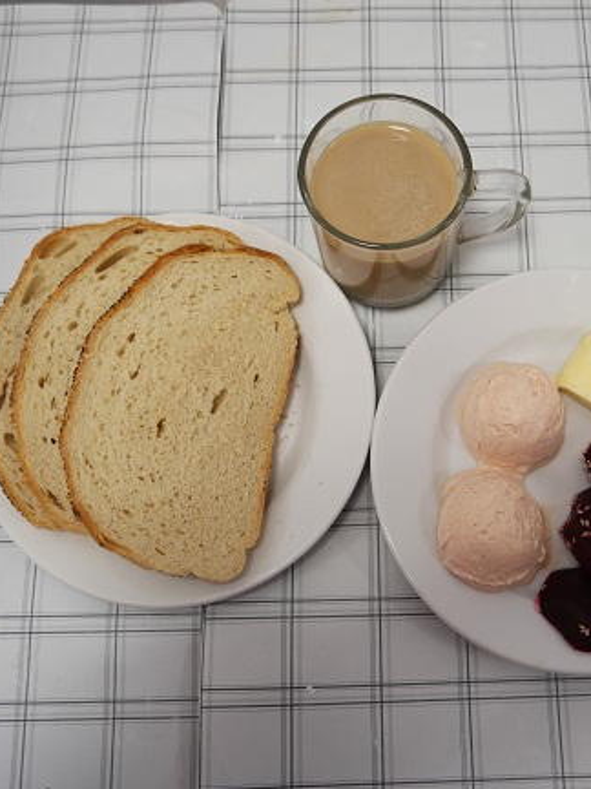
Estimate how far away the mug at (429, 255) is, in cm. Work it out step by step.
Edges: (360, 304), (522, 174)
Physical size ≈ 11.0 cm
Size in pixels = √((522 - 360)² + (304 - 174)²) = 208 px
Focal length ≈ 790 px
Distance = focal length · physical size / size in pixels = 790 · 11.0 / 208 = 41.8 cm
